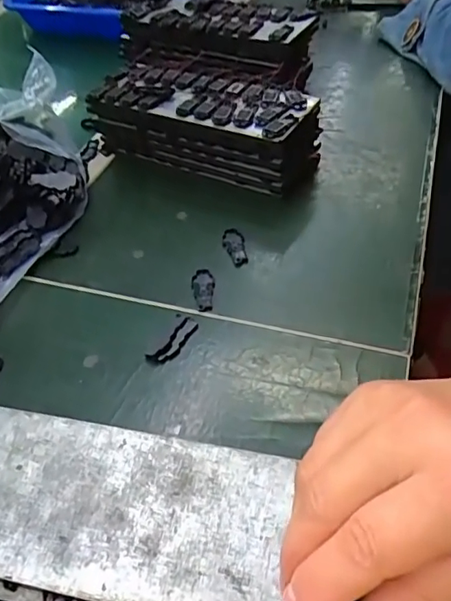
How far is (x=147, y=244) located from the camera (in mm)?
427

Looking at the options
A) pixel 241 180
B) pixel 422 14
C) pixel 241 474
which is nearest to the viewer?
pixel 241 474

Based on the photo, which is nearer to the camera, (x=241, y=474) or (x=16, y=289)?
(x=241, y=474)

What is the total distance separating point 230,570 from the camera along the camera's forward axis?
225mm

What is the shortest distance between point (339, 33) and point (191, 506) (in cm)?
67.5

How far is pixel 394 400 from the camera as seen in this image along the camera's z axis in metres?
0.186

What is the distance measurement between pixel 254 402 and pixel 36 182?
27.9 cm

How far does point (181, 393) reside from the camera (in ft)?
1.057

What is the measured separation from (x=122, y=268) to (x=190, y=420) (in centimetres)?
15.1

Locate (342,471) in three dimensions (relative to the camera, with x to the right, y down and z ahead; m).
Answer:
(0.040, 0.058, 0.180)

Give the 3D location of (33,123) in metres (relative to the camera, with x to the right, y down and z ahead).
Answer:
(-0.192, -0.176, 0.528)

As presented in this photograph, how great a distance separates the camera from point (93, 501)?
0.251 meters

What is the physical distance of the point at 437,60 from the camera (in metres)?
0.569

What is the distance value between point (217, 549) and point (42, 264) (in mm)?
266

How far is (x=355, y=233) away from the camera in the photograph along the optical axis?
480 mm

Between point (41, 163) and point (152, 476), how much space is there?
1.038 feet

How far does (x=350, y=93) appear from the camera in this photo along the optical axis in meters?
0.582

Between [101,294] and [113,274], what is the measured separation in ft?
0.070

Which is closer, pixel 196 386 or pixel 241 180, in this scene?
pixel 196 386

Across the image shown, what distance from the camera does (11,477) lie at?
262mm

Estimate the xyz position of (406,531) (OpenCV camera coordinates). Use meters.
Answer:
(0.055, 0.070, 0.159)

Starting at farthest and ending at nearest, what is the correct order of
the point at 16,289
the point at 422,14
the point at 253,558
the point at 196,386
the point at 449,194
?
the point at 449,194
the point at 422,14
the point at 16,289
the point at 196,386
the point at 253,558

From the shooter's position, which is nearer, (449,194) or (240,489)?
(240,489)
